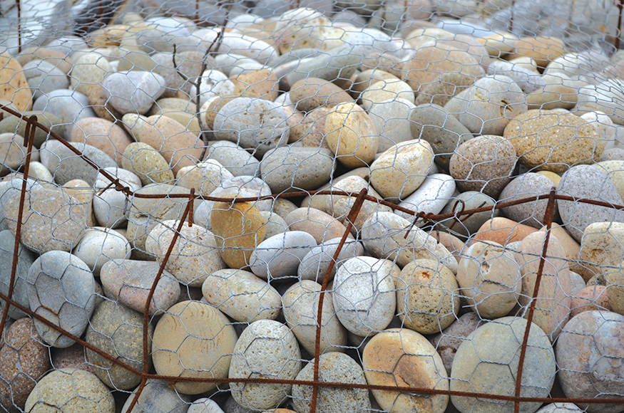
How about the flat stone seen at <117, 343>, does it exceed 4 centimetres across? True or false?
true
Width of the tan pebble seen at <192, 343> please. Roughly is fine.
Roughly 10 centimetres.
